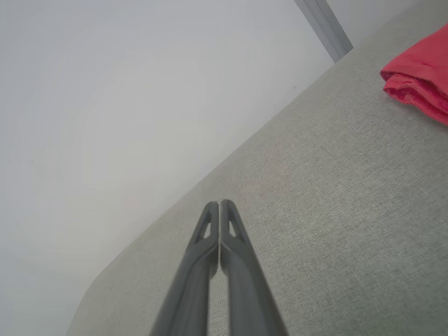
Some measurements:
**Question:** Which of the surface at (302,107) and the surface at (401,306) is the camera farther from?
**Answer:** the surface at (302,107)

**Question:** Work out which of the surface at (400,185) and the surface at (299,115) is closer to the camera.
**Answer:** the surface at (400,185)

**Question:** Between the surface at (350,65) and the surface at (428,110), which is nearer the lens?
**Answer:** the surface at (428,110)

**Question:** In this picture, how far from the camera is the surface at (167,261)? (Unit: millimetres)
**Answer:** 357 mm

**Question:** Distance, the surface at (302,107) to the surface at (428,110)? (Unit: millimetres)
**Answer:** 185 mm

